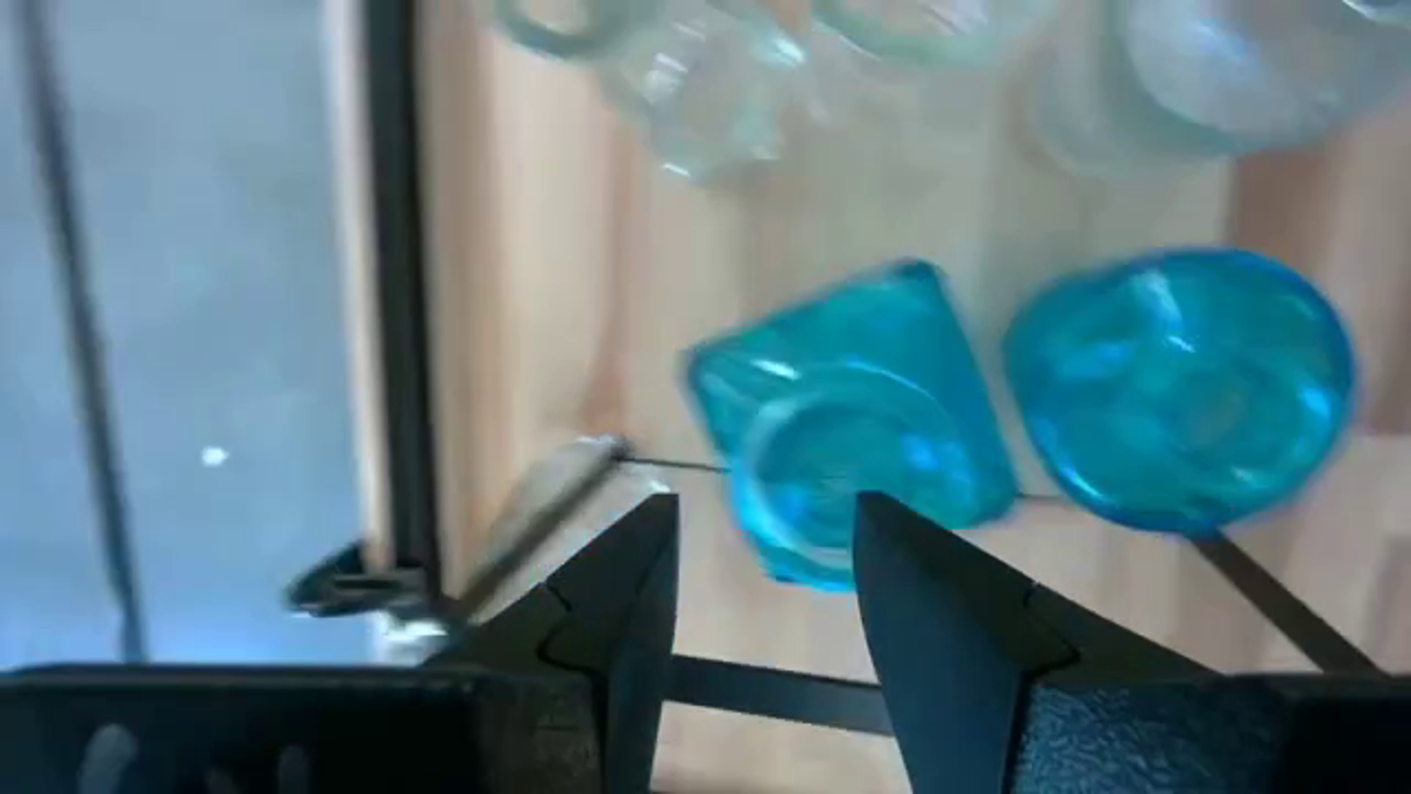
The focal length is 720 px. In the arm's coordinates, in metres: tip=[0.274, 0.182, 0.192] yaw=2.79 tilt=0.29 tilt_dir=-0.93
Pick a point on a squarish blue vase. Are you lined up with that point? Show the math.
Squarish blue vase: at (849, 420)
Where the gripper would land: (812, 447)
Offset right in the picture ≈ 0.007 m
Offset up in the picture ≈ 0.006 m
Picture right, in the arm's axes = (cos(yaw), sin(yaw)) = (cos(2.79), sin(2.79)) = (-0.939, 0.344)
Picture up, in the arm's axes = (-sin(yaw), cos(yaw)) = (-0.344, -0.939)
Move = offset right × picture right + offset up × picture up = 0.007 × (-0.939, 0.344) + 0.006 × (-0.344, -0.939) = (-0.009, -0.003) m
Target = tip + move = (0.274, 0.182) + (-0.009, -0.003) = (0.265, 0.179) m
Distance to move = √((-0.009)² + (-0.003)²) = 0.009 m
Lined up (within 0.02 m)? 0.009 < 0.02, so yes
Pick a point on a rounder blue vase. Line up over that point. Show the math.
Rounder blue vase: at (1178, 387)
Where the gripper would land: (812, 447)
Offset right in the picture ≈ 0.077 m
Offset up in the picture ≈ 0.013 m
Picture right, in the arm's axes = (cos(yaw), sin(yaw)) = (cos(2.79), sin(2.79)) = (-0.939, 0.344)
Picture up, in the arm's axes = (-sin(yaw), cos(yaw)) = (-0.344, -0.939)
Move = offset right × picture right + offset up × picture up = 0.077 × (-0.939, 0.344) + 0.013 × (-0.344, -0.939) = (-0.077, 0.014) m
Target = tip + move = (0.274, 0.182) + (-0.077, 0.014) = (0.197, 0.196) m
Distance to move = √((-0.077)² + 0.014²) = 0.078 m
Lined up to begin with (within 0.02 m)? 0.078 ≥ 0.02, so no
